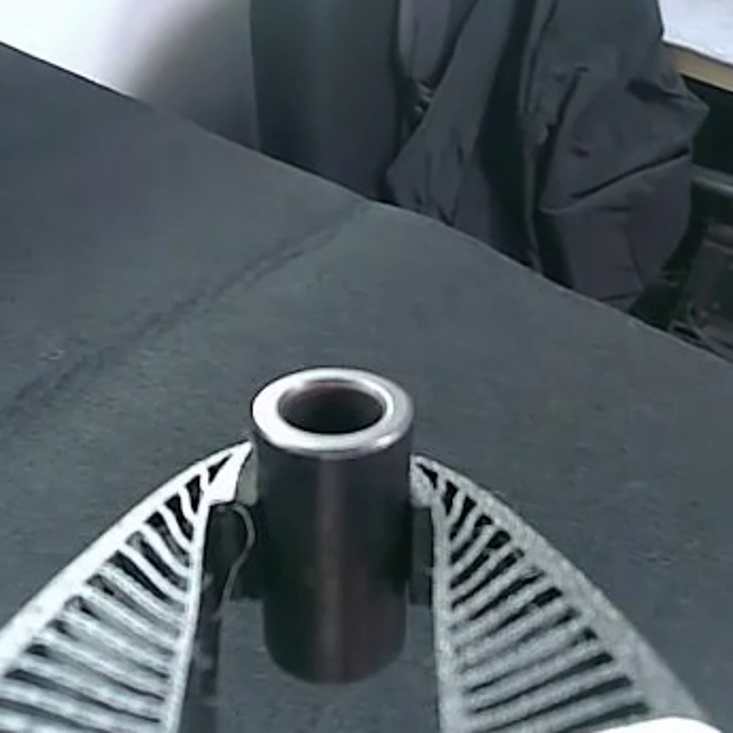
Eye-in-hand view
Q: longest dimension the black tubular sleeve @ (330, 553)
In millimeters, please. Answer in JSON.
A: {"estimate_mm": 42}
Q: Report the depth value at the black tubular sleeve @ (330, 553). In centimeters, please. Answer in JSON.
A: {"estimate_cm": 11.8}
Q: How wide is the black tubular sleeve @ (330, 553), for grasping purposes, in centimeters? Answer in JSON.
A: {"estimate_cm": 2.0}
